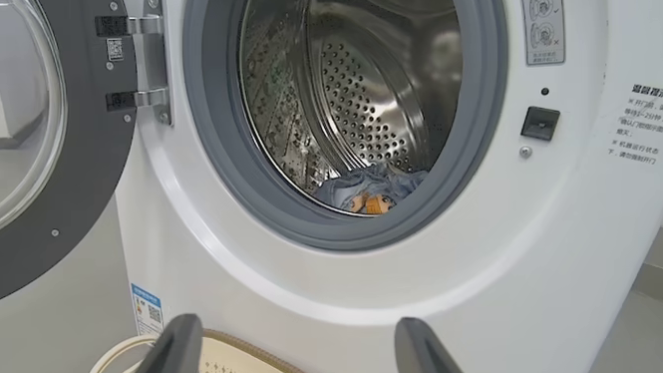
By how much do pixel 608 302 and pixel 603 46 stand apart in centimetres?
17.6

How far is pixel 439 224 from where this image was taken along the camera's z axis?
0.432 metres

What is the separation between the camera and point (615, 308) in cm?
36.3

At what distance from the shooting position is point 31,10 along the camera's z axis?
1.355ft

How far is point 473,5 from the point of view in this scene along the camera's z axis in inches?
14.38

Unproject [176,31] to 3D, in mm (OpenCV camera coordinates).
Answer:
(-160, -159, 512)

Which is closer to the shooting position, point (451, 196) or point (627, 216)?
point (627, 216)

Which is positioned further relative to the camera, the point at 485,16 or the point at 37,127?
the point at 37,127

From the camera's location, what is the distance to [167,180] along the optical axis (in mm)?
572

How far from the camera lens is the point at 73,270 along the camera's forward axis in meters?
0.915

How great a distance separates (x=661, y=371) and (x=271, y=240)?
0.683 m

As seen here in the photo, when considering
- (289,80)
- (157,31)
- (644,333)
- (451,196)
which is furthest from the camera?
(644,333)

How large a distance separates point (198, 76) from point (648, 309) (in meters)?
0.916

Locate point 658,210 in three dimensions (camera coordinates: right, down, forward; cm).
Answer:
(21.0, 1.7, 33.3)

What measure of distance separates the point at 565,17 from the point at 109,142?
422 mm

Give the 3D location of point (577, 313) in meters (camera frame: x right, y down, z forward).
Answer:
(0.184, 0.096, 0.374)

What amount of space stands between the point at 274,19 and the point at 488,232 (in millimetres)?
417

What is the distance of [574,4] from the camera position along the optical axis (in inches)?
13.36

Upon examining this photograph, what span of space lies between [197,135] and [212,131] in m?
0.023

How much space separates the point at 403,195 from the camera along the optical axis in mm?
597

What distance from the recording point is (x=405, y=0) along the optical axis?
27.65 inches

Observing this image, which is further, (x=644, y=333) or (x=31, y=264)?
(x=644, y=333)

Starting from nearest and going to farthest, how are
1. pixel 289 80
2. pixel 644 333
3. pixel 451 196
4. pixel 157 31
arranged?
pixel 451 196
pixel 157 31
pixel 289 80
pixel 644 333
